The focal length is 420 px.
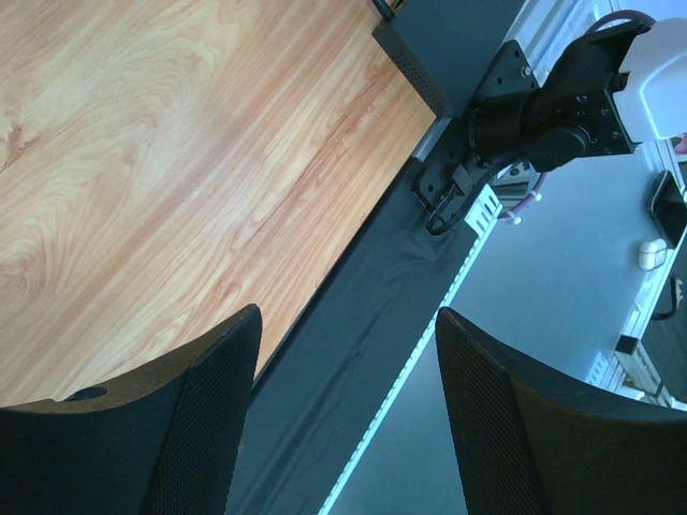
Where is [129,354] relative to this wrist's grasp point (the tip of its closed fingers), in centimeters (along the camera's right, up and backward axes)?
(-13.9, -3.9, -11.3)

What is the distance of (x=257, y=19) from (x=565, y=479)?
0.31m

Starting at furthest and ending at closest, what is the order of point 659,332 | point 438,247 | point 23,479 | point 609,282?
point 659,332 → point 609,282 → point 438,247 → point 23,479

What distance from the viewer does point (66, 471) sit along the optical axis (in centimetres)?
5.3

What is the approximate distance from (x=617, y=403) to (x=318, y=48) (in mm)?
309

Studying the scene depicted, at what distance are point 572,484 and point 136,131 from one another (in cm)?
27.1

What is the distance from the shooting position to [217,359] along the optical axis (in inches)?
3.95

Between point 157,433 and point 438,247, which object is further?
point 438,247

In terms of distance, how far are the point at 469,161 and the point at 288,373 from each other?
253 mm

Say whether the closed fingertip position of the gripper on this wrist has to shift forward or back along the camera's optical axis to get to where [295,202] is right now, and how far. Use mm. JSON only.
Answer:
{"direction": "forward", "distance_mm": 167}

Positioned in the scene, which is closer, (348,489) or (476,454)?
(476,454)

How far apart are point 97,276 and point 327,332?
0.17 metres

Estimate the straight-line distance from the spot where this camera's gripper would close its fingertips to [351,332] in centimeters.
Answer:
21.1

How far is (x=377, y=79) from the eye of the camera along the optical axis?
0.34 meters

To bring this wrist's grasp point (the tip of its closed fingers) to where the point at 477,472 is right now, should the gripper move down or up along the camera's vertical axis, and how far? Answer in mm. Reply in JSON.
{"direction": "down", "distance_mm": 32}

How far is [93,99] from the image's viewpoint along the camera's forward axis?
9.24 inches

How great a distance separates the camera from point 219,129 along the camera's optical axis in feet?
0.91

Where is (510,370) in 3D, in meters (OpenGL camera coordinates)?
(0.034, -0.024, -0.089)

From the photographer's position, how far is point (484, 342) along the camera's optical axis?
0.354 feet

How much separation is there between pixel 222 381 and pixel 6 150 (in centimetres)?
20.5

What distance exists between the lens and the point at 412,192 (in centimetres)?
37.8

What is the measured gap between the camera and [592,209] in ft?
1.85

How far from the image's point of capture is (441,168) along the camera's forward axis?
0.38 meters

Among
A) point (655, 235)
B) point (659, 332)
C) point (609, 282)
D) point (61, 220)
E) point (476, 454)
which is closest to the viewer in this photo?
point (476, 454)

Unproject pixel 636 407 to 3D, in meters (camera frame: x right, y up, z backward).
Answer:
(0.046, -0.024, -0.067)

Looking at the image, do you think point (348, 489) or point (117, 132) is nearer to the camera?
point (117, 132)

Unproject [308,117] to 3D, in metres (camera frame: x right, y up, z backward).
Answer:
(-0.031, 0.107, -0.312)
